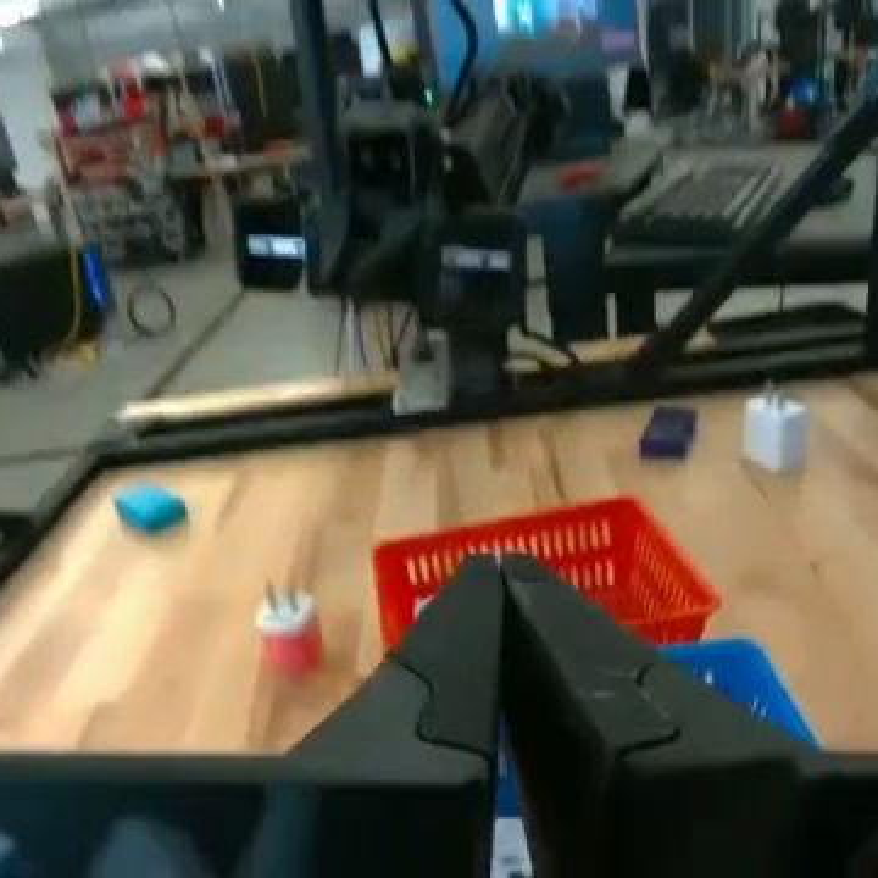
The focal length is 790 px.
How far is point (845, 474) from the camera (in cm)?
54.4
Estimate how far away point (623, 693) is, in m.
0.067
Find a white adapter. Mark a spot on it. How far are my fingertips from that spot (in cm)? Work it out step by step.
Where the fingertips would meet: pixel (499, 584), depth ≈ 11.0 cm
White adapter: pixel (774, 415), depth ≈ 54.9 cm
Ahead = object depth - fingertip depth = 54.9 - 11.0 = 43.9 cm
Right of the fingertips ≈ 23.2 cm
Down from the fingertips ≈ -4.0 cm
Straight-line distance = √(ahead² + right² + down²) = √(43.9² + 23.2² + (-4.0)²) = 49.8 cm
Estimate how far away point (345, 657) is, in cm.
44.7
